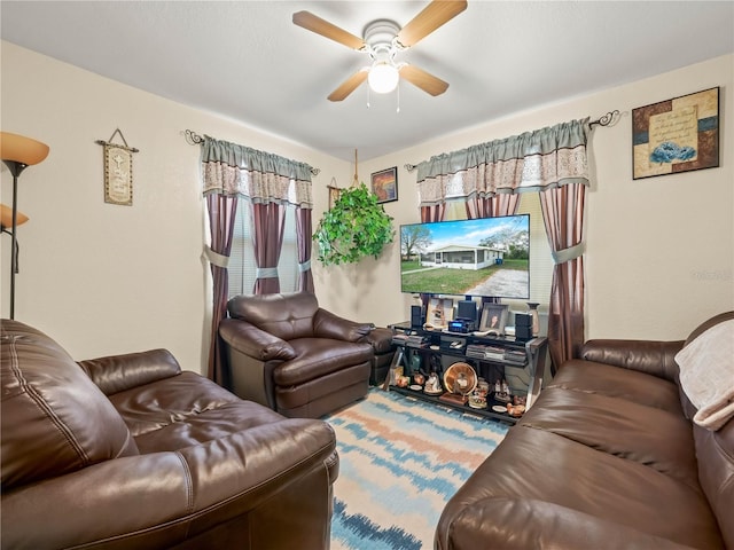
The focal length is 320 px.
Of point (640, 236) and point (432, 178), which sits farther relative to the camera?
point (432, 178)

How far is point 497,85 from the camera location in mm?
2367

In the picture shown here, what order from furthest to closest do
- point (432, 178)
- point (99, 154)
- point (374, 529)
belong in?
point (432, 178)
point (99, 154)
point (374, 529)

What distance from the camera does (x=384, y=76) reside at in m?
1.73

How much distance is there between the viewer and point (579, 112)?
8.39 ft

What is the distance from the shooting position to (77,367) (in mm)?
966

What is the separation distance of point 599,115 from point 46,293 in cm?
406

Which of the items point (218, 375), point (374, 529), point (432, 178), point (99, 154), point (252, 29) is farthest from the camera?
point (432, 178)

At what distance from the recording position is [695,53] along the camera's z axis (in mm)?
2020

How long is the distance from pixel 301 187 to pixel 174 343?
1.90 m

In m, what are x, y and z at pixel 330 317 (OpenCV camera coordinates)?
(-0.36, 0.42, 3.20)

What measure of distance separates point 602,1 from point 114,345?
3.60m

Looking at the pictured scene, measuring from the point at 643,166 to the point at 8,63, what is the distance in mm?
4132

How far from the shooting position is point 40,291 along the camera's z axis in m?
2.03

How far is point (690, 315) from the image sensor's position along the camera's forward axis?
218cm

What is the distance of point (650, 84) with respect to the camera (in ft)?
7.51

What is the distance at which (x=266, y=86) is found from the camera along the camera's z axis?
92.9 inches

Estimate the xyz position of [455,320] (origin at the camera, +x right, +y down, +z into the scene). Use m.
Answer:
(0.79, 0.40, 2.88)

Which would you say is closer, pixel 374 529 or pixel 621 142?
pixel 374 529

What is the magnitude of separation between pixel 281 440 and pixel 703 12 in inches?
111

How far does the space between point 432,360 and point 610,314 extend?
57.5 inches

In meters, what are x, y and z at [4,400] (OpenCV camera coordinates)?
(-0.73, 0.25, 0.65)

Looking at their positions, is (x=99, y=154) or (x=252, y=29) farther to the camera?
(x=99, y=154)
